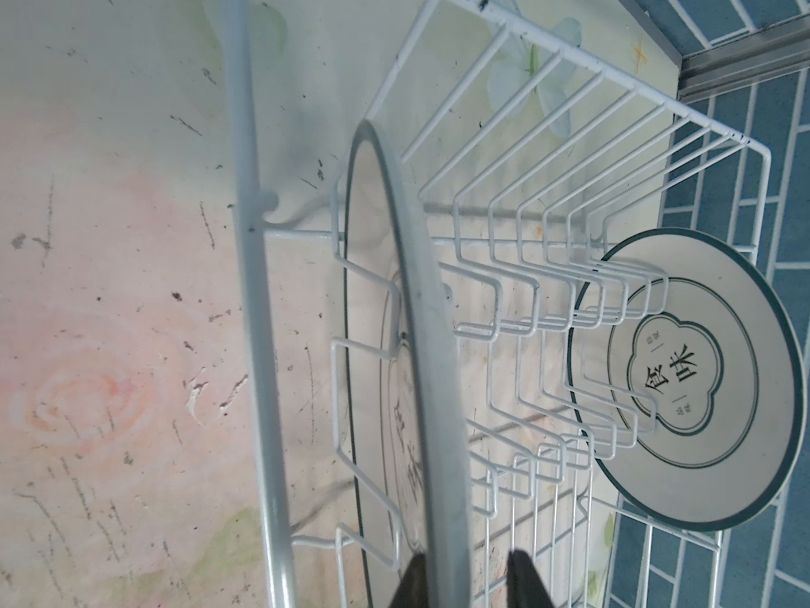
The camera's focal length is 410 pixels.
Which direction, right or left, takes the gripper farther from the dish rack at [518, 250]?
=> left
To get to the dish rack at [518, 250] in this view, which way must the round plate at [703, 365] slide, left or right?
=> left
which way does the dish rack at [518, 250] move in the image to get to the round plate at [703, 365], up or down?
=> down
